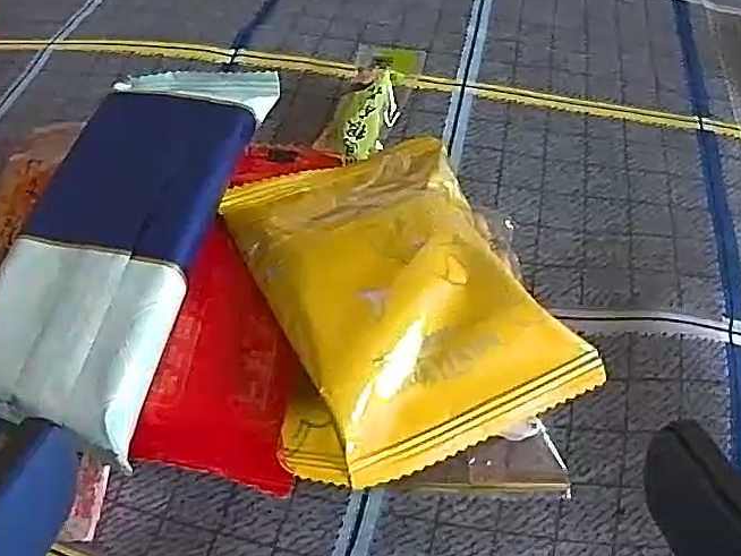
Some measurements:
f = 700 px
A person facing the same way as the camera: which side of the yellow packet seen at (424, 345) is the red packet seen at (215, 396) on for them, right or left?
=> left
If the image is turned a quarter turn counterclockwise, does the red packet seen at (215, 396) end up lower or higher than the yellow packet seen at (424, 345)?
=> lower
